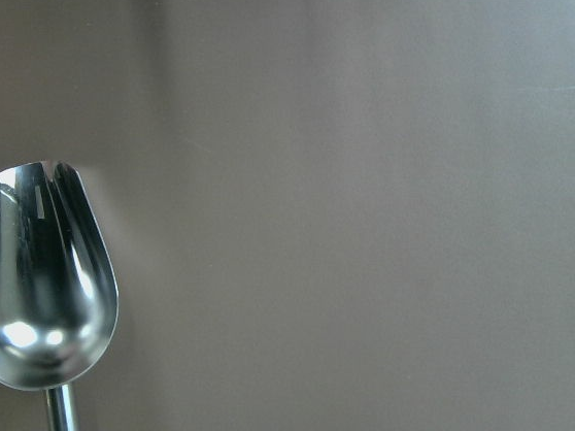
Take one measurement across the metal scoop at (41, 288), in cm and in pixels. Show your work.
Actual span ≈ 14.5 cm
Opposite edges: (36, 390), (48, 162)
Span in pixels = sqrt((48 - 36)^2 + (390 - 162)^2) = 228 px
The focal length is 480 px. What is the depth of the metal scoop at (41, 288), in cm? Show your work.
Depth = focal length * actual span / span in pixels = 480 * 14.5 / 228 = 30.5 cm
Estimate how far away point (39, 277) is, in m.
0.312
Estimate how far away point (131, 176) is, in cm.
34.1
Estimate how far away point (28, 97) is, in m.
0.334
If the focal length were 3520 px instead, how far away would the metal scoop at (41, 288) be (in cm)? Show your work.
Depth = focal length * actual span / span in pixels = 3520 * 14.5 / 228 = 223.9 cm
